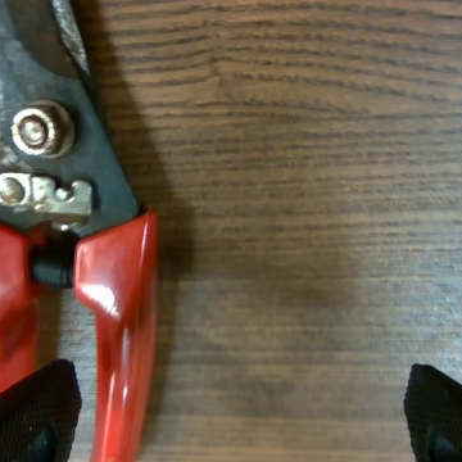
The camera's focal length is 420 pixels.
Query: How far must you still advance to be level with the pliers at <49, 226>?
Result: 0.020 m
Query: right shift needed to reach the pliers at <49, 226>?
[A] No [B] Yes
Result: [A]
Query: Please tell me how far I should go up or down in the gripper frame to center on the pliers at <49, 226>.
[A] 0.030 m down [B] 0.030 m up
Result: [B]
